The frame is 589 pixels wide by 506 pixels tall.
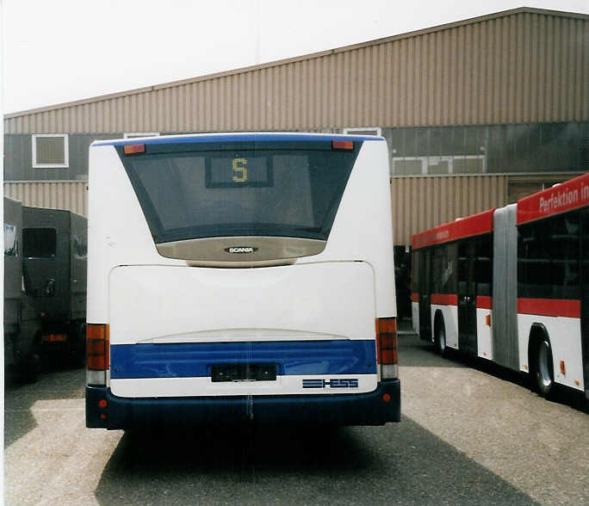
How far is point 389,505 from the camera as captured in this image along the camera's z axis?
5086 millimetres

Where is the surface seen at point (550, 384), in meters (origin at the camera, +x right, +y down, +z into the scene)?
(3.22, 1.65, 9.83)

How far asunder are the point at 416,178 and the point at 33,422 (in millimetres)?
20355

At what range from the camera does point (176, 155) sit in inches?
229

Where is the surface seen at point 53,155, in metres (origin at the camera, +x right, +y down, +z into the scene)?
(-8.42, -3.42, 27.41)

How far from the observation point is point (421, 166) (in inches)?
1069

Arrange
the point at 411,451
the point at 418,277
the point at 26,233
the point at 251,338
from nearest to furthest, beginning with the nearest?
the point at 251,338 → the point at 411,451 → the point at 26,233 → the point at 418,277

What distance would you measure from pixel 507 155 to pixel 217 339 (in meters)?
22.7

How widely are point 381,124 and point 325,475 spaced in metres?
22.0

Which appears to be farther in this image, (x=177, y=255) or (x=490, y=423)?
(x=490, y=423)

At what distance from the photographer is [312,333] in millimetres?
5738

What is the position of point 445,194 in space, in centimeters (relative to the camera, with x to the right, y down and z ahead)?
(523, -201, 2709)

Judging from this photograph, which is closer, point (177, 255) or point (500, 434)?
point (177, 255)

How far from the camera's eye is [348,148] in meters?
5.93

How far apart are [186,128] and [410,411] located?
19.7 m

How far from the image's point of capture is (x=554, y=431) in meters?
7.81

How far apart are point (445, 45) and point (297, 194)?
20.4m

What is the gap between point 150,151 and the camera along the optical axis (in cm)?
585

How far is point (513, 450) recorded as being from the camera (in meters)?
6.88

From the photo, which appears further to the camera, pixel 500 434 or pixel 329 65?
pixel 329 65

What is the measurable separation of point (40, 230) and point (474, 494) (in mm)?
10556

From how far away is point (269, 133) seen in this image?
5938 millimetres

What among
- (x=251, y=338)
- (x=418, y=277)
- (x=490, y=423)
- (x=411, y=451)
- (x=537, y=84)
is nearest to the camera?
(x=251, y=338)
